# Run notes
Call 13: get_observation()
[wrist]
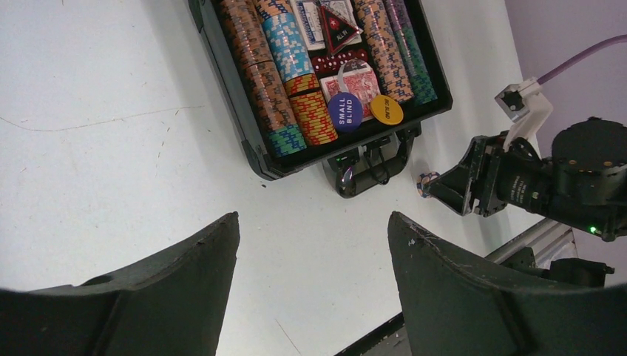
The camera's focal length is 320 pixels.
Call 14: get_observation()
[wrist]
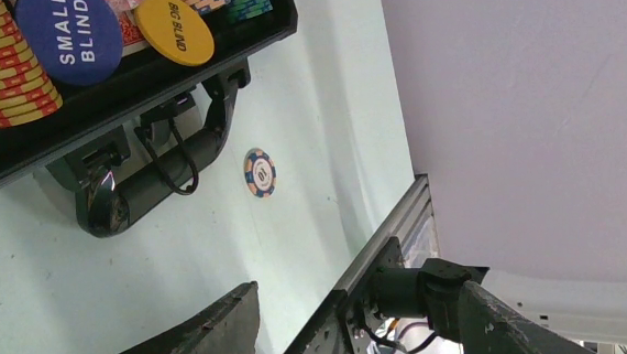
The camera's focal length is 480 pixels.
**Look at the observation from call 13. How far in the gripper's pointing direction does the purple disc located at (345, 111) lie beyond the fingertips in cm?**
Around 22.4 centimetres forward.

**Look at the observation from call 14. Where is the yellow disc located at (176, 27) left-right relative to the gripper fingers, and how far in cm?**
10.7 centimetres left.

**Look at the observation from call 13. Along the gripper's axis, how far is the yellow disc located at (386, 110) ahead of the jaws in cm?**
About 24.9 centimetres along the axis.

